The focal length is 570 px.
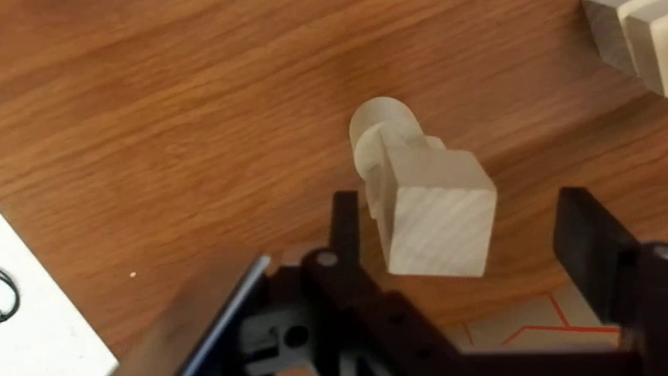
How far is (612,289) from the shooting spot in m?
0.131

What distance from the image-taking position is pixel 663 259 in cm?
11.9

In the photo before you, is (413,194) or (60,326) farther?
(60,326)

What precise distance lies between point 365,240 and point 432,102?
72mm

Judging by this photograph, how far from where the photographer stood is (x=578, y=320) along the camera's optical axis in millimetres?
267

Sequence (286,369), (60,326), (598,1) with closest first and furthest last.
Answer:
1. (286,369)
2. (598,1)
3. (60,326)

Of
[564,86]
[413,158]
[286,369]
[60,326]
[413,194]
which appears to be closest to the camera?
[286,369]

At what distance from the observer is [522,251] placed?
26.5 cm

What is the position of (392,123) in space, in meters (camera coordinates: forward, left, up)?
(0.208, -0.022, 0.024)

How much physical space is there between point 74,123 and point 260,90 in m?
0.077

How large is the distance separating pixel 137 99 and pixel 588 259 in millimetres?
178

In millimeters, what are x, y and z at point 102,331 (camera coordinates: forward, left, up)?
(285, 111, -69)

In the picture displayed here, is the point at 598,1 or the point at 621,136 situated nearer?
the point at 598,1

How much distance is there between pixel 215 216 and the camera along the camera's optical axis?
257 mm

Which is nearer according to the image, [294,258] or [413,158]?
[413,158]

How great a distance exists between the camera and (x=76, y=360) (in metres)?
1.250

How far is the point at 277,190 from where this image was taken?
0.251 meters

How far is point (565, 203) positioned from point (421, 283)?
125mm

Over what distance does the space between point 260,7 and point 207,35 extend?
2.4cm

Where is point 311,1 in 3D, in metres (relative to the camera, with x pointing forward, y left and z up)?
(0.214, 0.009, 0.072)

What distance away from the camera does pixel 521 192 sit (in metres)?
0.251

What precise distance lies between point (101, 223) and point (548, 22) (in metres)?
0.208

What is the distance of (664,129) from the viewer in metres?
0.238
